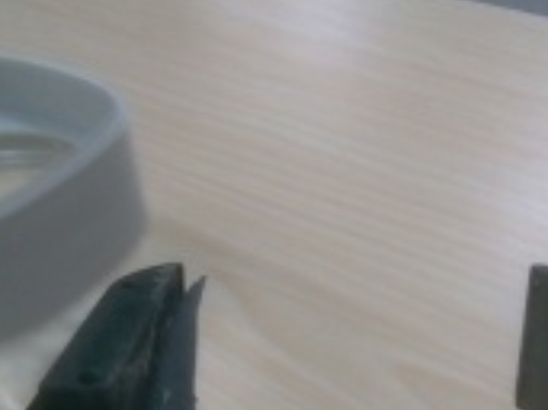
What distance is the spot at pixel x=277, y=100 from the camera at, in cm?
40.7 centimeters
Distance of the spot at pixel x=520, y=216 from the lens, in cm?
31.5 centimeters
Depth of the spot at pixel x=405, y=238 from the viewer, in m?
0.304 meters
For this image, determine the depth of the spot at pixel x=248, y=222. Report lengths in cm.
31.5 centimeters
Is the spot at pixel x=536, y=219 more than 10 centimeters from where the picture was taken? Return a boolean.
True
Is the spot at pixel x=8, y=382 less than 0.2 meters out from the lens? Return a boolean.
False
